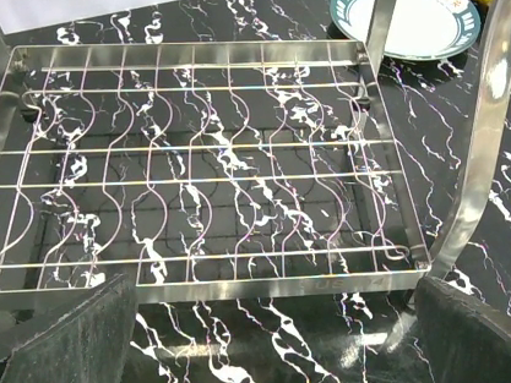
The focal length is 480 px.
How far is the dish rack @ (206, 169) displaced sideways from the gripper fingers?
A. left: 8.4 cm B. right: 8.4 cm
A.
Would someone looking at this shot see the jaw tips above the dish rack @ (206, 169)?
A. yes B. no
B.
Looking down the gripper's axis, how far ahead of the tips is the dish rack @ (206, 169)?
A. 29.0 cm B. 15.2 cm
A.
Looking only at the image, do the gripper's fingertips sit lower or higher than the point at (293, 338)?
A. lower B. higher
B.
